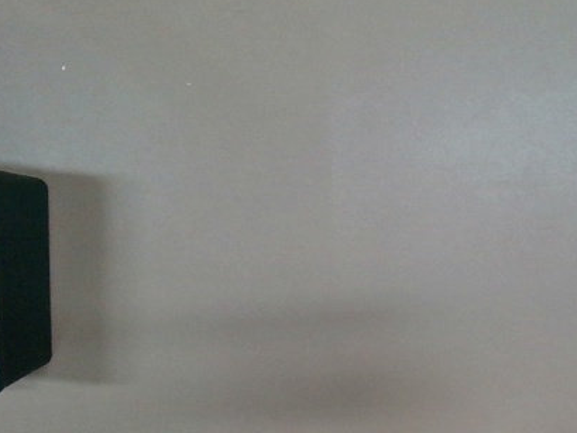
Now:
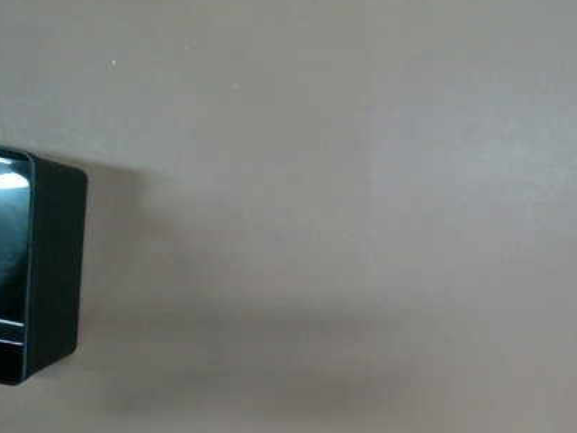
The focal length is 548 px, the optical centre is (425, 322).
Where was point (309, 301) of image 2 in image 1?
[279, 296]
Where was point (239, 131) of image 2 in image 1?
[195, 130]
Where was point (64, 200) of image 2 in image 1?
[23, 211]
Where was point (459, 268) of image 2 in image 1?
[426, 254]
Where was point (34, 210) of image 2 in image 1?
out of view
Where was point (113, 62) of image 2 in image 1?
[63, 68]
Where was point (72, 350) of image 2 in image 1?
[47, 361]
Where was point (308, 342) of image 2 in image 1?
[281, 337]
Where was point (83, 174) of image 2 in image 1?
[43, 183]
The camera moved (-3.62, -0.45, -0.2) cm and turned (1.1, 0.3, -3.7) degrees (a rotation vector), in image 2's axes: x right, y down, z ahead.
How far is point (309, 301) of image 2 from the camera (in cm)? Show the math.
In image 1: (279, 296)
Lens distortion: small
With the camera's turn undone = (279, 296) rotated by (-1.1, -0.3, 3.7) degrees = (278, 297)
Parallax in x = 278 - 309 = -31 px
Pixels from centre = 278 - 425 = -147 px
Depth = (focal length * move right - pixels from centre * move ahead) / parallax = (548 * (-3.62) - (-147) * (-0.2)) / (-31) = (-1983.76 - 29.4) / (-31) = -2013.16 / (-31) = 64.9 cm
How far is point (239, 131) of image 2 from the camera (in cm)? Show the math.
In image 1: (195, 130)
Lens distortion: small
With the camera's turn undone = (195, 130) rotated by (-1.1, -0.3, 3.7) degrees = (206, 127)
Parallax in x = 206 - 239 = -33 px
Pixels from centre = 206 - 425 = -219 px
Depth = (focal length * move right - pixels from centre * move ahead) / parallax = (548 * (-3.62) - (-219) * (-0.2)) / (-33) = (-1983.76 - 43.8) / (-33) = -2027.56 / (-33) = 61.4 cm
